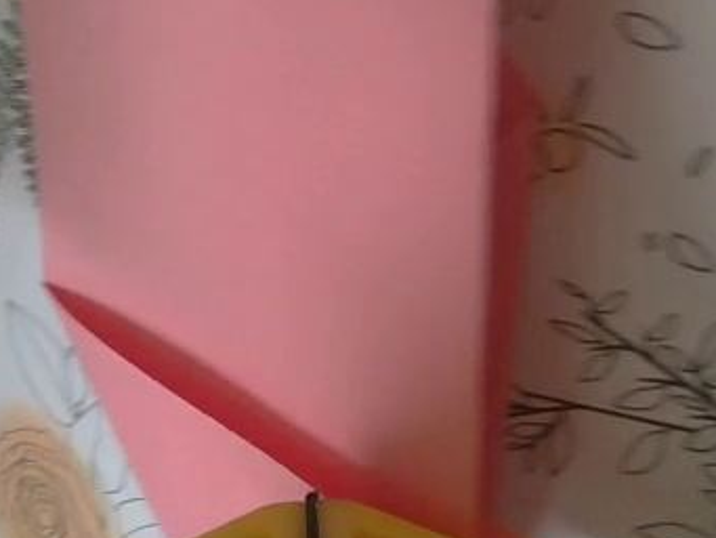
Between the surface at (525, 459) and the surface at (127, 200), the one closer to the camera is the surface at (525, 459).
The distance separating the surface at (525, 459) and the pink paper @ (255, 40) is roughly 64 mm.
The distance from the surface at (156, 501) to the surface at (334, 108) is 78 mm.
The distance between the camera and the pink paper @ (255, 40) comes out to 109 mm.
The depth of the surface at (156, 501) is 141 mm.
Seen from the camera, the surface at (229, 297) lies at a depth of 121 mm.
From where the picture was taken, the surface at (51, 318) is about 147 mm away.
